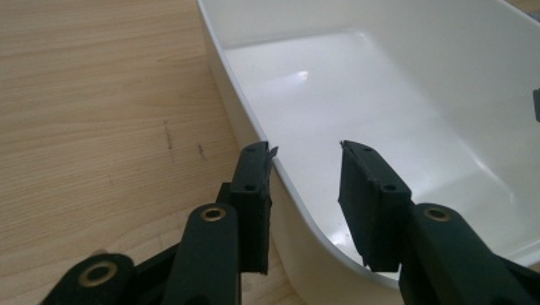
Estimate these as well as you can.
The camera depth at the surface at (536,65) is 191 millimetres.
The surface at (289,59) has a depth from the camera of 291 millimetres.
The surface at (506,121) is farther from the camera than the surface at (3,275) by 47 millimetres.
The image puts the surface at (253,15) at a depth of 286 millimetres.
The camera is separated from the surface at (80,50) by 286 millimetres.
